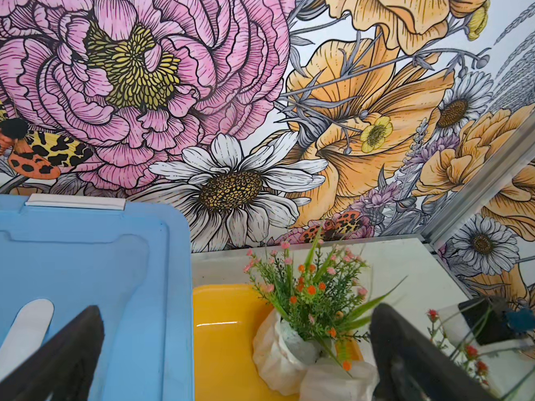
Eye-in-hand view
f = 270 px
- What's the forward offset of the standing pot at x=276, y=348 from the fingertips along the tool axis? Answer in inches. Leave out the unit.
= 5.9
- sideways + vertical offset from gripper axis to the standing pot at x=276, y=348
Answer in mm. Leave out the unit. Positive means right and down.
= [+46, +261]
